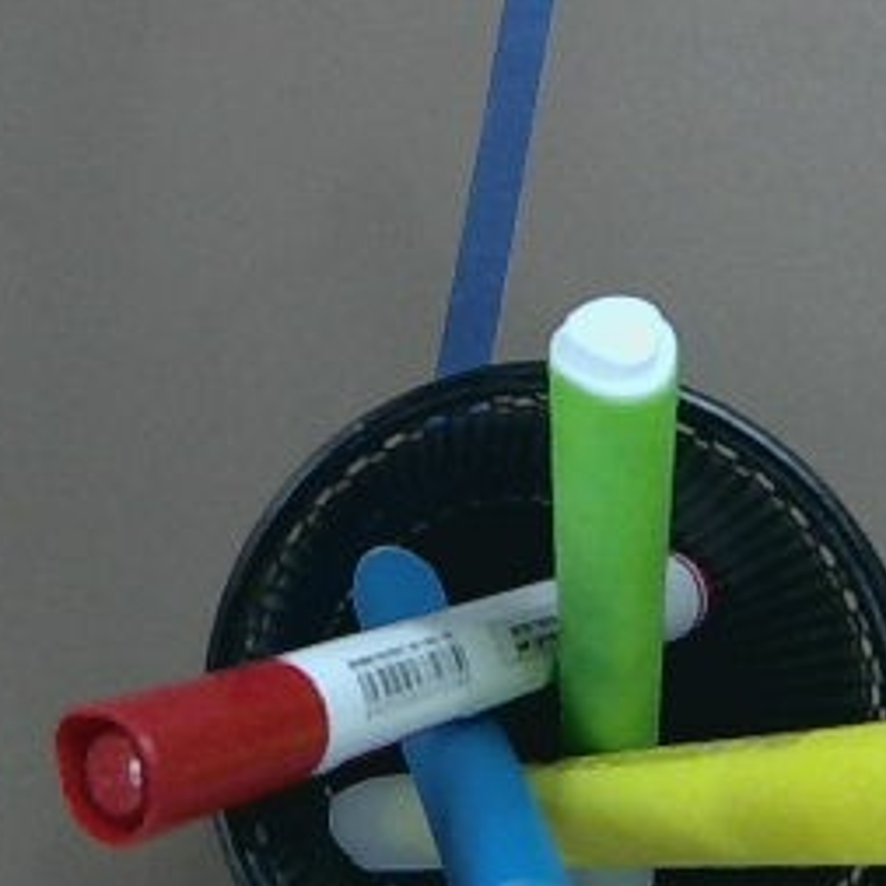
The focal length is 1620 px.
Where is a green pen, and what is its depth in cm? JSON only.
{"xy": [614, 365], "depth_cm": 19.1}
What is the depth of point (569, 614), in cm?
22.3
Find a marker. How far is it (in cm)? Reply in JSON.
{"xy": [155, 758], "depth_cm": 17.4}
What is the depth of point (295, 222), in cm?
32.1
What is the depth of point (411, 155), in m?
0.323
